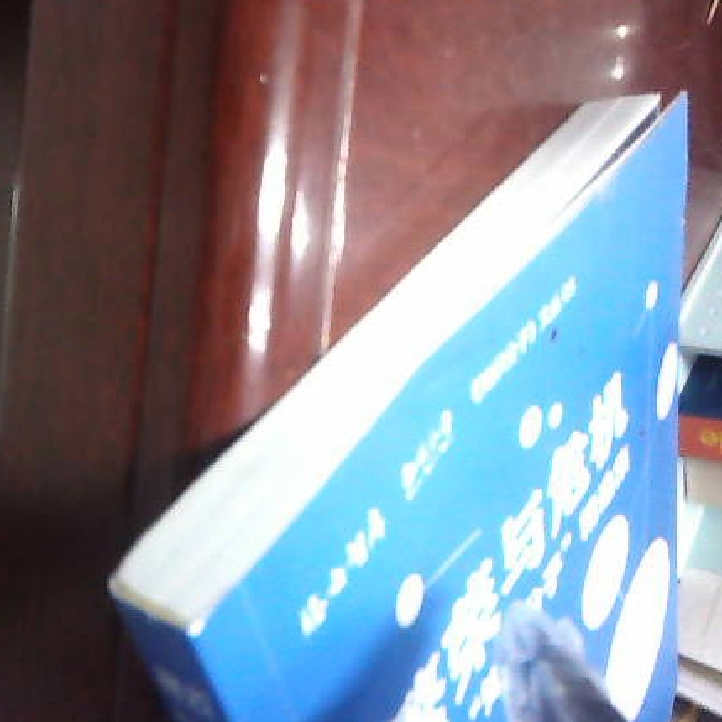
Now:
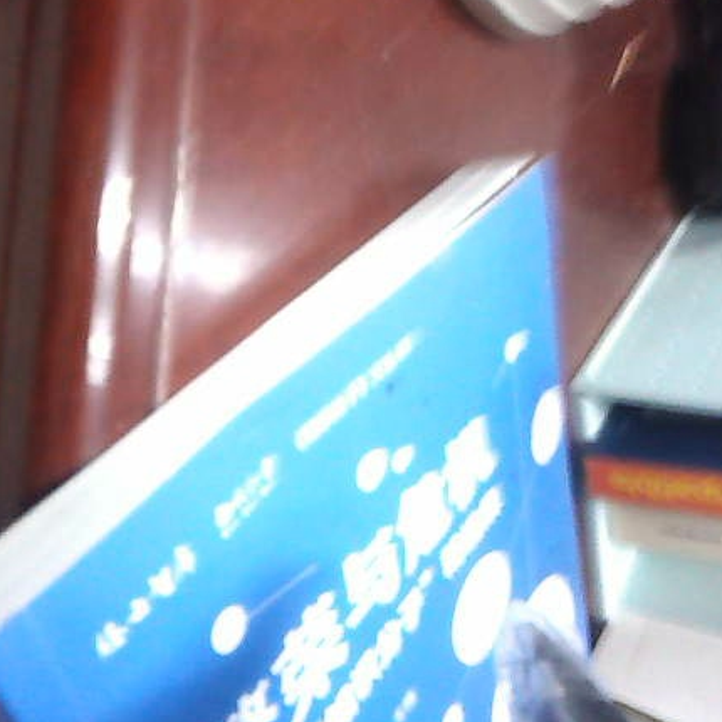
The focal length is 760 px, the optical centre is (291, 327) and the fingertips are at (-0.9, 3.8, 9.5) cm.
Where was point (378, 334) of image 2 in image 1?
[545, 279]
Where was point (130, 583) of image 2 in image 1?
[330, 551]
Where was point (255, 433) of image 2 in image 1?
[439, 383]
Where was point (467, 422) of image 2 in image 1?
[610, 377]
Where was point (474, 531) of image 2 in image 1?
[607, 492]
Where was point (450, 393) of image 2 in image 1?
[598, 346]
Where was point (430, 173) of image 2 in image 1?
[562, 103]
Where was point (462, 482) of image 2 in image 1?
[601, 441]
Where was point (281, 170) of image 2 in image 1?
[437, 88]
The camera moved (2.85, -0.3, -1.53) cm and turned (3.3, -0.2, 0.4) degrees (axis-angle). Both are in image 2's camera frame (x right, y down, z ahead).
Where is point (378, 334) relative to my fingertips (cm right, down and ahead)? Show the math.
Match in image 1: (545, 279)
Lens distortion: small
With the camera's turn undone = (545, 279) rotated by (-3.3, 0.2, -0.4) degrees = (547, 321)
Shift in x = 547 - 378 = 169 px
Pixels from centre = 547 - 291 = 256 px
Depth = (focal length * move right - pixels from centre * move ahead) / shift = (760 * 2.85 - 256 * (-1.53)) / 169 = (2166 - (-391.68)) / 169 = 2557.68 / 169 = 15.1 cm
Right of the camera = (x - centre x) * depth / focal length = (378 - 291) * 15.1 / 760 = 1.7 cm
Down from the camera = (y - centre y) * depth / focal length = (334 - 327) * 15.1 / 760 = 0.1 cm
Offset = (right, down, depth) - fingertips = (1.7, 0.1, 15.1) - (-0.9, 3.8, 9.5) = (2.6, -3.7, 5.6) cm
Would closing now pinch that exact spot? no
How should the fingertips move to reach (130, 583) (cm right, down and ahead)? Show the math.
Match in image 1: (330, 551)
Lens distortion: small
With the camera's turn undone = (330, 551) rotated by (-3.3, 0.2, -0.4) degrees = (335, 599)
Shift in x = 335 - 130 = 205 px
Pixels from centre = 335 - 291 = 44 px
Depth = (focal length * move right - pixels from centre * move ahead) / shift = (760 * 2.85 - 44 * (-1.53)) / 205 = (2166 - (-67.32)) / 205 = 2233.32 / 205 = 10.9 cm
Right of the camera = (x - centre x) * depth / focal length = (130 - 291) * 10.9 / 760 = -2.3 cm
Down from the camera = (y - centre y) * depth / focal length = (583 - 327) * 10.9 / 760 = 3.7 cm
Offset = (right, down, depth) - fingertips = (-2.3, 3.7, 10.9) - (-0.9, 3.8, 9.5) = (-1.4, -0.1, 1.4) cm
Would closing now pinch that exact spot? maybe
